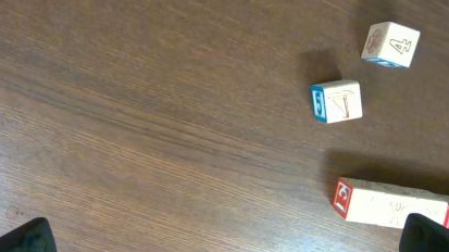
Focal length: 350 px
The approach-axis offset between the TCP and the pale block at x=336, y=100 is 18.8cm.
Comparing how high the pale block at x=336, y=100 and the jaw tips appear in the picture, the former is higher.
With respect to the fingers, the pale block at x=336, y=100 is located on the right.
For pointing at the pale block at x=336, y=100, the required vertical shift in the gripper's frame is down.
